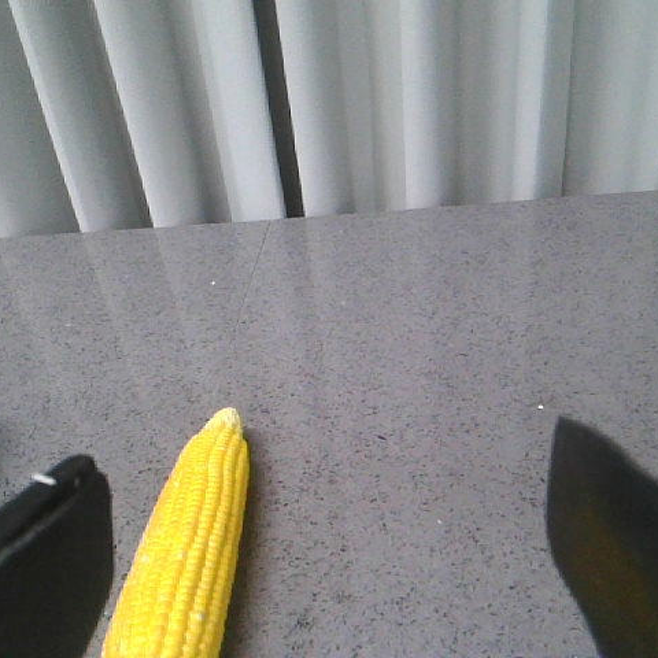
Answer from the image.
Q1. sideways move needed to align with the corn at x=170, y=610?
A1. Left 2.7 inches

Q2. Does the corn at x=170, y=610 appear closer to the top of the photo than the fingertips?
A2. No

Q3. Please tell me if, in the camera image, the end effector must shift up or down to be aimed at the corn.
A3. Down

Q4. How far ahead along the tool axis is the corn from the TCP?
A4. 5.2 inches

